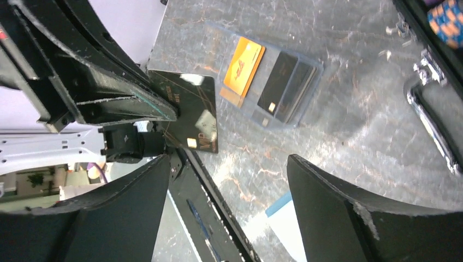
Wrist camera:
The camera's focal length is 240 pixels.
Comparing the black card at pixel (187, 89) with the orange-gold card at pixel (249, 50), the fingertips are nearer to the black card.
